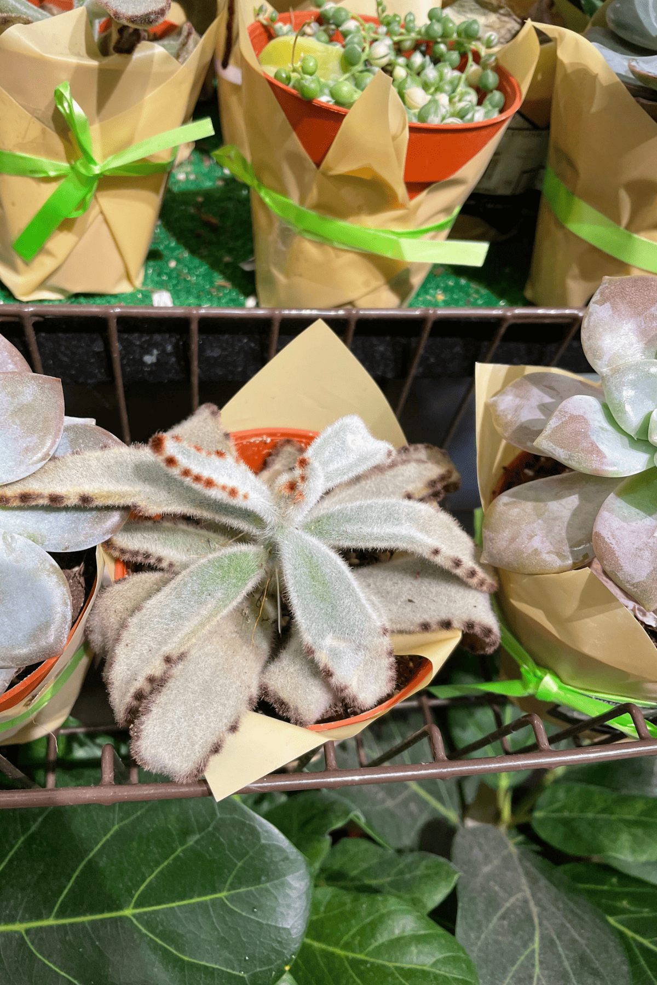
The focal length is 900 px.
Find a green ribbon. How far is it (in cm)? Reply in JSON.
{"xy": [351, 230], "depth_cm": 30.7}
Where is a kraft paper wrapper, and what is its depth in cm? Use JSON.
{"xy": [307, 404], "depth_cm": 30.4}
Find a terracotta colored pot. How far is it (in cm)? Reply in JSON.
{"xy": [256, 457], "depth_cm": 29.6}
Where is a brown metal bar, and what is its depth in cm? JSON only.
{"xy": [118, 374], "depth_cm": 31.2}
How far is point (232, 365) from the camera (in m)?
0.34
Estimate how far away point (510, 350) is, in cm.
35.6
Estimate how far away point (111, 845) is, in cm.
27.9
